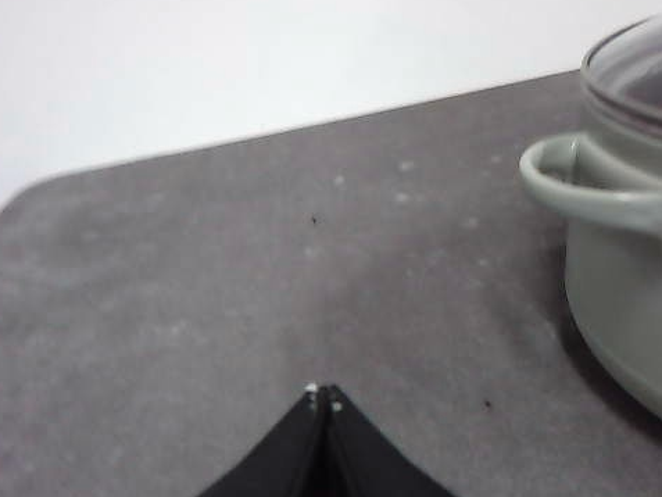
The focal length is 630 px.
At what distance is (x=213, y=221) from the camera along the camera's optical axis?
0.546 m

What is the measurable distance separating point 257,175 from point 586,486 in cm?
44.9

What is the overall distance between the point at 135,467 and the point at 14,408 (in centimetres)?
10.5

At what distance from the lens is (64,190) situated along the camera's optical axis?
69.0 centimetres

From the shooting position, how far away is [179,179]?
660 millimetres

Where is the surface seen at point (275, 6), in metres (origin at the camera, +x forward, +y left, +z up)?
(0.693, 0.060, 0.260)

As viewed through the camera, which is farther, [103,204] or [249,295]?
[103,204]

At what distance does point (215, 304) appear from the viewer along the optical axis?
1.380ft

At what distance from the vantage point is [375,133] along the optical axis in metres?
0.675

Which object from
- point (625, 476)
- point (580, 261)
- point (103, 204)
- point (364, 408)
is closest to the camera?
point (625, 476)

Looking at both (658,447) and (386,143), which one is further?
(386,143)

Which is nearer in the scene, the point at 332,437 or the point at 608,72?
the point at 332,437

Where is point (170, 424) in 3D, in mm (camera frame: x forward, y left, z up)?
(322, 83, -91)

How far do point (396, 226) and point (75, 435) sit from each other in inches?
10.31

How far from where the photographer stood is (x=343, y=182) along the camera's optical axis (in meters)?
0.572

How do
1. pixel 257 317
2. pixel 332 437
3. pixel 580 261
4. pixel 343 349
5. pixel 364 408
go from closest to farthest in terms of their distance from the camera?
1. pixel 332 437
2. pixel 580 261
3. pixel 364 408
4. pixel 343 349
5. pixel 257 317

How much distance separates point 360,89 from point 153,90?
234 mm

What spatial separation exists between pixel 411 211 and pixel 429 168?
3.29 inches

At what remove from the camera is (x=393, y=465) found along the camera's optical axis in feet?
0.307

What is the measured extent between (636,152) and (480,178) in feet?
1.014

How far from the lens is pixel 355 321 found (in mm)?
376

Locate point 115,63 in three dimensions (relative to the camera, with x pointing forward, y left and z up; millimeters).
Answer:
(701, 235, 202)

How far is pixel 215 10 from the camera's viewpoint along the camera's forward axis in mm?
689
